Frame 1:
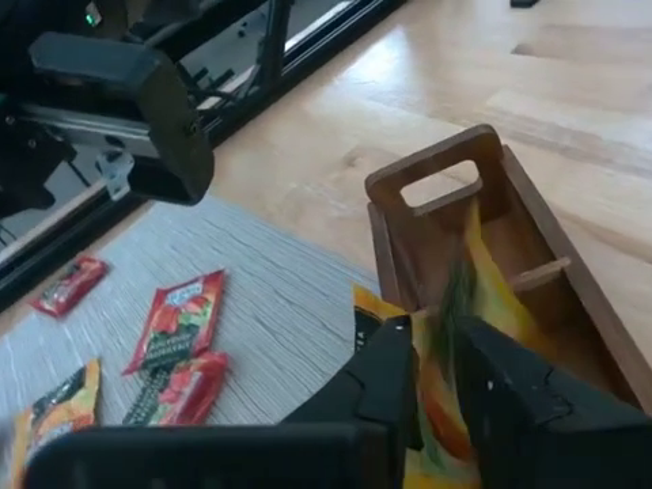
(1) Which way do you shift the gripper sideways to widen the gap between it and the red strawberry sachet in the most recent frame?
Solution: Right
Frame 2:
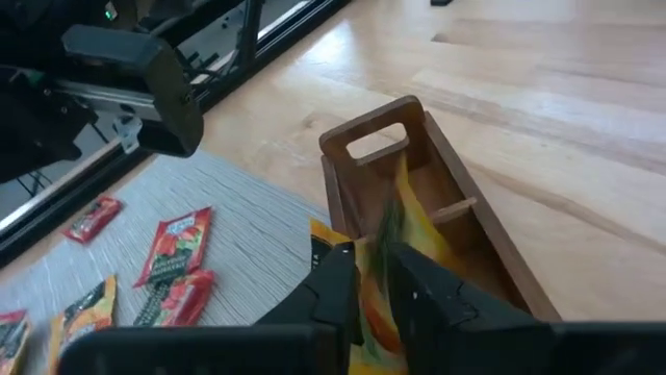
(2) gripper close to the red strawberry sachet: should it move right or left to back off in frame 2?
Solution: Right
